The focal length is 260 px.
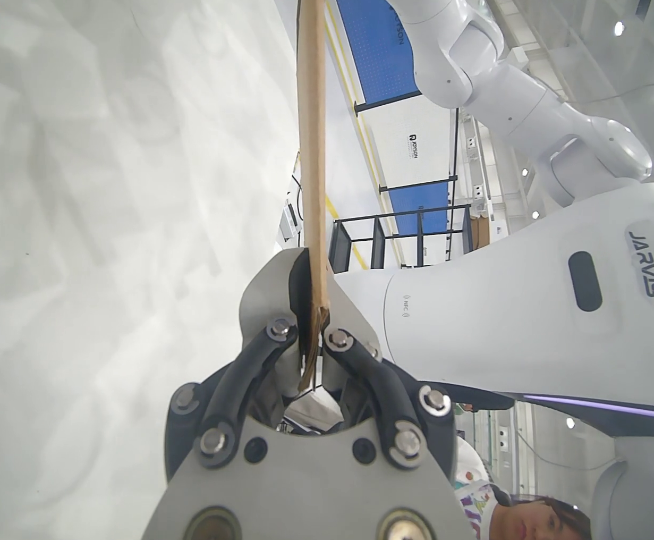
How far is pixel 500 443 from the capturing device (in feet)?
12.91

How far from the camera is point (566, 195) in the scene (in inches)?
15.95

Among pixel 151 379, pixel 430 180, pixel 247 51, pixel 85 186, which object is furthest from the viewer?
pixel 430 180

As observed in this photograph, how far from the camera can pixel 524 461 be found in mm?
3770

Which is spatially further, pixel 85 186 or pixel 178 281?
pixel 178 281

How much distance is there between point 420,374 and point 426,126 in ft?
11.13

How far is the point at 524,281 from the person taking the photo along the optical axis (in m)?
0.33

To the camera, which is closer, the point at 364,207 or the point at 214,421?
the point at 214,421

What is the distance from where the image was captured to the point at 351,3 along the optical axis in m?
2.22

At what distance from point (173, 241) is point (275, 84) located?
0.36 meters

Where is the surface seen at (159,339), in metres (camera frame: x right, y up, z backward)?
(-0.160, -0.066, -0.230)

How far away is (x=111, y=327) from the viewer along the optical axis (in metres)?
0.19

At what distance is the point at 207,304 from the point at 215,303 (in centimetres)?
1.3

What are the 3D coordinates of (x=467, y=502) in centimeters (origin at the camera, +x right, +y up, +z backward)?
(36.8, -60.3, -62.8)

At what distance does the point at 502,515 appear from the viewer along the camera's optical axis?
0.61 metres

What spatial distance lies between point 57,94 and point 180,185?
0.12m

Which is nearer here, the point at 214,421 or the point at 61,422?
the point at 214,421

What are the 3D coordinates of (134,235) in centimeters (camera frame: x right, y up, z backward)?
(-17.0, 3.0, -21.1)

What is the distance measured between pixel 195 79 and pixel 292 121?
25.5 centimetres

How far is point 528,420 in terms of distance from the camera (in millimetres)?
3908

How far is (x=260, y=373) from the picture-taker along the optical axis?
0.08 m

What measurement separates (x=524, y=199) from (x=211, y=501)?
5.46 m

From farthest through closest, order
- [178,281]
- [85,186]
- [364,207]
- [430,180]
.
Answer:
1. [430,180]
2. [364,207]
3. [178,281]
4. [85,186]
